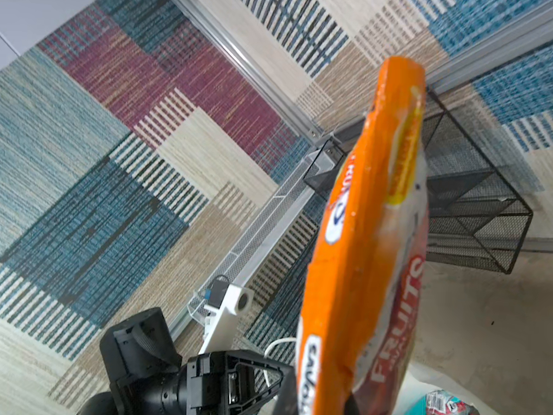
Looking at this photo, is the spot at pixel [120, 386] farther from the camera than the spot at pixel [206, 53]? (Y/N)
N.
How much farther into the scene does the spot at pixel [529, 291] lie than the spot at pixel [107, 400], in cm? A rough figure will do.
12
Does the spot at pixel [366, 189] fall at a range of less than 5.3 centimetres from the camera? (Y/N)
N.
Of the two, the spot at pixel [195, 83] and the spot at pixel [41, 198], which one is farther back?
spot at pixel [195, 83]
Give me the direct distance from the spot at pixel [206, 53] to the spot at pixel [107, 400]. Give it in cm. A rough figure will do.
68
